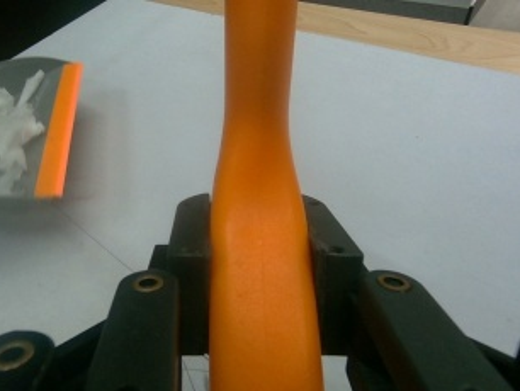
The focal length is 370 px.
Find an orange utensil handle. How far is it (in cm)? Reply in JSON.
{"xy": [264, 347], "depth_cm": 6.8}
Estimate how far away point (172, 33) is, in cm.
44.1
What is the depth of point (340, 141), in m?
0.28
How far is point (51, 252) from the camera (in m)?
0.26
